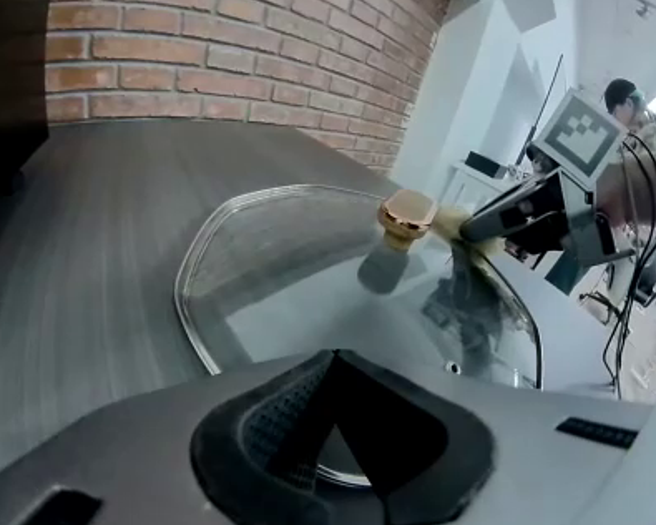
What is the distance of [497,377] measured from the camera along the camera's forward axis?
15.1 centimetres

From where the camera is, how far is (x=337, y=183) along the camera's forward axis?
14.38 inches

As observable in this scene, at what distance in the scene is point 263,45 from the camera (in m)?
0.453

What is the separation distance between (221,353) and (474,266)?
0.253 meters

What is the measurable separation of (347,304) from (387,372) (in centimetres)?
8.4

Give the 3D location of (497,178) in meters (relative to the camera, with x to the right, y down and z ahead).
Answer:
(0.751, -0.352, 0.933)

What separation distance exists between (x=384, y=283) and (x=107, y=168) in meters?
0.342

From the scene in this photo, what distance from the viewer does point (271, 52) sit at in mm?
475

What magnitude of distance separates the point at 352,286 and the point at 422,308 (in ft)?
0.186

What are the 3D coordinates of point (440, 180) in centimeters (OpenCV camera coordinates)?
(50.6, -35.8, 101.3)

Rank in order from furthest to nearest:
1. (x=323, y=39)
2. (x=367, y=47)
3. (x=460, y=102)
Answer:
1. (x=460, y=102)
2. (x=367, y=47)
3. (x=323, y=39)

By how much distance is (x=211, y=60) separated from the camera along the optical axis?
1.364 feet

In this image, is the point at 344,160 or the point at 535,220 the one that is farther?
the point at 344,160

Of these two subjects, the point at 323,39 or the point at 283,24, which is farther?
the point at 323,39

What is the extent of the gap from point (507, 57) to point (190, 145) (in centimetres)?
135.2

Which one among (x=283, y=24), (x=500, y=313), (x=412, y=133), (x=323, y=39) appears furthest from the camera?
(x=412, y=133)

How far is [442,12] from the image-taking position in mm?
644

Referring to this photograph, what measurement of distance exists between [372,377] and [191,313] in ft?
0.363

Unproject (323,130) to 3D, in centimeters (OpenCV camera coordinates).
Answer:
(-1.7, -42.1, 72.7)

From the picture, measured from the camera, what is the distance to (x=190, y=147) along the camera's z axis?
1.131ft

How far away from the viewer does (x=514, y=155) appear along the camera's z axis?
1779mm

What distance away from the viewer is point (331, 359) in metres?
0.108
